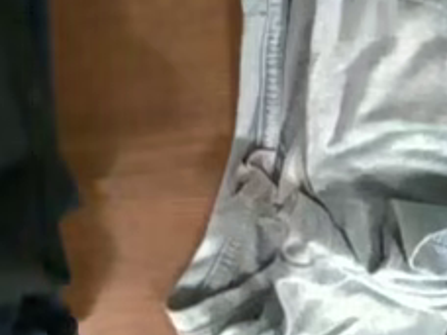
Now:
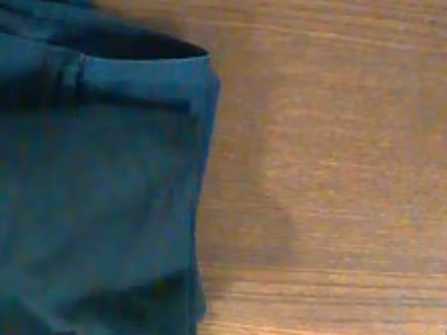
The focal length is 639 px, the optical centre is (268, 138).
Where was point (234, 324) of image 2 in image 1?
[129, 203]
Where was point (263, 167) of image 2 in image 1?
[123, 4]
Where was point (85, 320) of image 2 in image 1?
out of view
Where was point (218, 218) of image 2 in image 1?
[81, 79]
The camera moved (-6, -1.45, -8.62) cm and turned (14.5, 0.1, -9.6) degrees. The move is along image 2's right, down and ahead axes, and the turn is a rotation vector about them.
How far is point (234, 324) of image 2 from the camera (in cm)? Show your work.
In image 1: (129, 203)
Lens distortion: small
With the camera's turn undone = (129, 203) rotated by (-14.5, -0.1, 9.6) degrees = (97, 347)
Shift in x = 97 − 234 = -137 px
Pixels from centre = 97 − 268 = -171 px
Depth = (focal length × move right − pixels from centre × move ahead) ÷ shift = (639 × (-6) − (-171) × (-8.62)) ÷ (-137) = (-3834 − 1474.02) ÷ (-137) = -5308.02 ÷ (-137) = 38.7 cm
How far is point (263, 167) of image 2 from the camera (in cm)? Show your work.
In image 1: (123, 4)
Lens distortion: small
With the camera's turn undone = (123, 4) rotated by (-14.5, -0.1, 9.6) degrees = (136, 145)
Shift in x = 136 − 263 = -127 px
Pixels from centre = 136 − 268 = -132 px
Depth = (focal length × move right − pixels from centre × move ahead) ÷ shift = (639 × (-6) − (-132) × (-8.62)) ÷ (-127) = (-3834 − 1137.84) ÷ (-127) = -4971.84 ÷ (-127) = 39.1 cm
